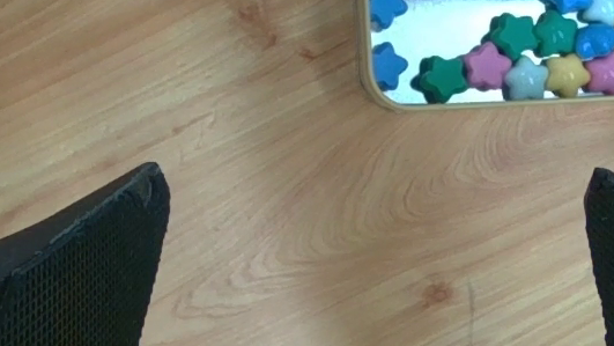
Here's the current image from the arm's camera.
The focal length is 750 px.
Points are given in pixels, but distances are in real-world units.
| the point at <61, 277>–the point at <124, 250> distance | 0.9 in |
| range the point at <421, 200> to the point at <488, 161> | 1.6 in |
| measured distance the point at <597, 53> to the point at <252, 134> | 7.1 in |
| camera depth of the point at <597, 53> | 14.3 in |
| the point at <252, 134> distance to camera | 15.4 in |
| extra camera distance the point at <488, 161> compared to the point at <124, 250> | 10.3 in |
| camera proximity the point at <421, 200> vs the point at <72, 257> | the point at <72, 257> |
